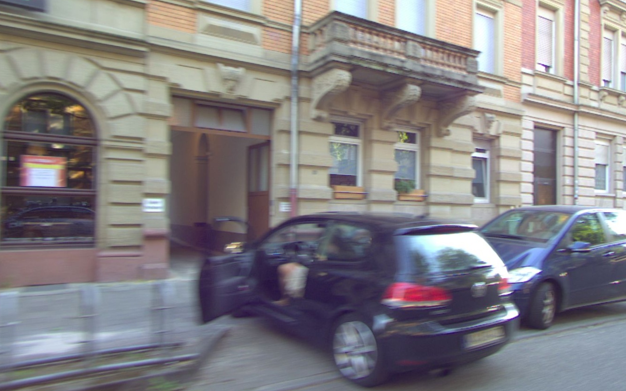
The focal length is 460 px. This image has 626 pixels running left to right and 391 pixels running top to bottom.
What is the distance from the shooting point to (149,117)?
860 centimetres

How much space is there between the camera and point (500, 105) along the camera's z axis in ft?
43.9

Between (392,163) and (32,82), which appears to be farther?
(392,163)

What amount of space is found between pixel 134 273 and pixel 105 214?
1140 millimetres

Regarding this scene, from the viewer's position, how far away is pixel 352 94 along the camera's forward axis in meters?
10.6

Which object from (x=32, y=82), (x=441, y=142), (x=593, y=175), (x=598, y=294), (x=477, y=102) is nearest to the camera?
(x=598, y=294)

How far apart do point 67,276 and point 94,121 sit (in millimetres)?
2637

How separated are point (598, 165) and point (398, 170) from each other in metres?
9.79

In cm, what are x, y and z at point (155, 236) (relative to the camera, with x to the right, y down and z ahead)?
(-290, 72, 854)

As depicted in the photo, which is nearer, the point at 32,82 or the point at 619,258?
the point at 619,258

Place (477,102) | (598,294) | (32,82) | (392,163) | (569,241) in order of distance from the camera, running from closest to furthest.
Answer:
1. (569,241)
2. (598,294)
3. (32,82)
4. (392,163)
5. (477,102)

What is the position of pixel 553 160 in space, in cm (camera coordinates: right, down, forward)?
(807, -112, 1538)

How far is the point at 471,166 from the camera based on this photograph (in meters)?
14.1

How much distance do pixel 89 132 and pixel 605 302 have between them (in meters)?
10.4

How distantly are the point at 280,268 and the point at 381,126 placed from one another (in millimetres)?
6649

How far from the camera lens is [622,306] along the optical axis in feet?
23.9

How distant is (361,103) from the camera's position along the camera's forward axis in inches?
427

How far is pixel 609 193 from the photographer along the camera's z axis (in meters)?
16.7

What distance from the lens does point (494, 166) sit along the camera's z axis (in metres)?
13.7

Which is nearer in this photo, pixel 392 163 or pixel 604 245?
pixel 604 245

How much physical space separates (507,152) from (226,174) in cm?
833

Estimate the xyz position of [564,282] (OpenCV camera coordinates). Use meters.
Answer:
(3.44, 1.14, 6.25)

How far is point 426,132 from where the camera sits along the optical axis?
12052 millimetres
